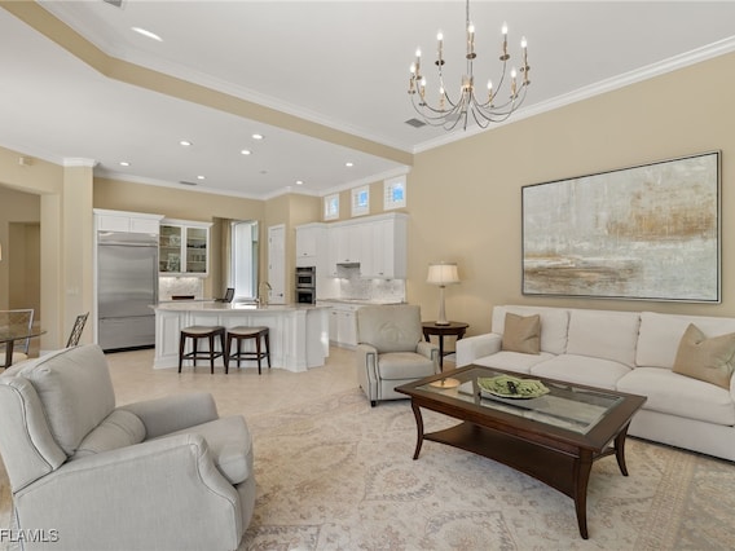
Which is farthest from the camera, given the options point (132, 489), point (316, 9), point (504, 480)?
point (316, 9)

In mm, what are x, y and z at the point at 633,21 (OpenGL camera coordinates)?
(2197, 2098, -3097)

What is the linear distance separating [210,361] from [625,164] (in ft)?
18.6

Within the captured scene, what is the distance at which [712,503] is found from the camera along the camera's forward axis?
7.10ft

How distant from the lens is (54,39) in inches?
120

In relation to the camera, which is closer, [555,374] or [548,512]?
[548,512]

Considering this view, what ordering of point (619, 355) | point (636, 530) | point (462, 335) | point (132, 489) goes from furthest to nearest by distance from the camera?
1. point (462, 335)
2. point (619, 355)
3. point (636, 530)
4. point (132, 489)

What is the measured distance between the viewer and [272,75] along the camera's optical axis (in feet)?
13.2

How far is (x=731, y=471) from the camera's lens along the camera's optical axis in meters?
2.51

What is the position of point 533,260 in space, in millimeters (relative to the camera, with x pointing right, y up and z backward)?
(2039, 183, -4642)

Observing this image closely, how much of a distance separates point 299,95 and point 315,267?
371 centimetres

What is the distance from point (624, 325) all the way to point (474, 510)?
2533 mm

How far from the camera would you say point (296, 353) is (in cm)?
528

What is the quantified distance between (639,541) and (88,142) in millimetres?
6934

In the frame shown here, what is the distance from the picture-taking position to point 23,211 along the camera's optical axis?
27.1ft

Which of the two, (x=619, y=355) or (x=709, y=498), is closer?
(x=709, y=498)

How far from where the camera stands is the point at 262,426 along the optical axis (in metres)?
3.40

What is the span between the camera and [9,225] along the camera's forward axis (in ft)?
27.4

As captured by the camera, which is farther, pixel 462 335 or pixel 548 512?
pixel 462 335

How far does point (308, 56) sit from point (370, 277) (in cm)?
377

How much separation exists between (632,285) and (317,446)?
3460 mm

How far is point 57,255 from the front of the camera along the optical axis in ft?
20.4

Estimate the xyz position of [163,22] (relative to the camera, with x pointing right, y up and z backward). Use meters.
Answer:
(-1.65, 2.05, -3.20)
